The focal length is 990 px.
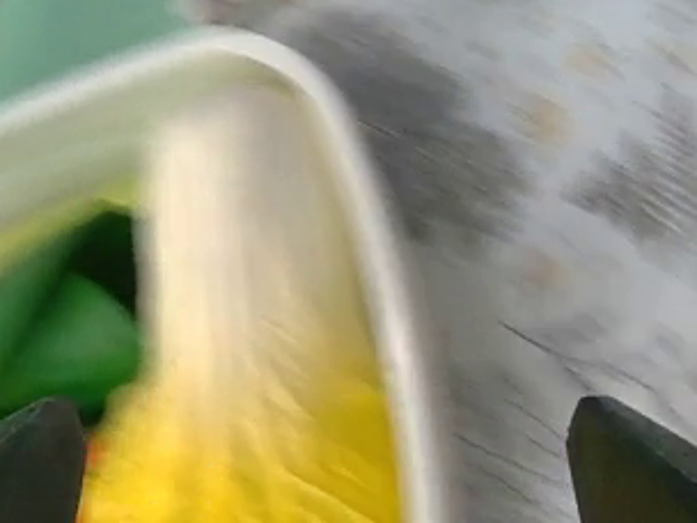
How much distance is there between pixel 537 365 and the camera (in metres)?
0.368

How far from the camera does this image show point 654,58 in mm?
361

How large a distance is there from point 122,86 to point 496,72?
0.469ft

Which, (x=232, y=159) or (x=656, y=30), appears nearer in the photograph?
(x=232, y=159)

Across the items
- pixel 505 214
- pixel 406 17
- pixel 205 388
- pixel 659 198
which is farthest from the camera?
pixel 406 17

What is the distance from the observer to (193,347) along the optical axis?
32.8 centimetres

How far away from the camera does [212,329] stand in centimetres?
32.6

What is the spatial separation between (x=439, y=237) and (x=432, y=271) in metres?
0.014

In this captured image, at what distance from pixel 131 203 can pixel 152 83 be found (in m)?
0.076

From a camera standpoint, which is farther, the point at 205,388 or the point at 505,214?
the point at 505,214

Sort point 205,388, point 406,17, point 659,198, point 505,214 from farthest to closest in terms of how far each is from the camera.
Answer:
point 406,17, point 505,214, point 659,198, point 205,388

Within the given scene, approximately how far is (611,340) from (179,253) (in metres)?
0.155

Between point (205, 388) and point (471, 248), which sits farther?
point (471, 248)

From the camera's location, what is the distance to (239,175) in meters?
0.325

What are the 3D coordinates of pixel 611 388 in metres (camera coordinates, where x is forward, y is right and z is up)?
(0.354, 0.094, -0.046)

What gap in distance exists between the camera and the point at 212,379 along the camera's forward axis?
0.324 m

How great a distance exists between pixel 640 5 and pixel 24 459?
30.7cm

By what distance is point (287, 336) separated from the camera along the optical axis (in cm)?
32.7

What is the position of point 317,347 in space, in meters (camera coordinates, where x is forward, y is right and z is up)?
(0.332, -0.010, -0.029)

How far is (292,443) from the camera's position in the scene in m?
0.316

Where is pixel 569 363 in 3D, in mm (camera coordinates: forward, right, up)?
(362, 81, -37)

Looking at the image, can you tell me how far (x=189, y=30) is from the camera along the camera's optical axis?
457 mm

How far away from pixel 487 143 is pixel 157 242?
0.133 m
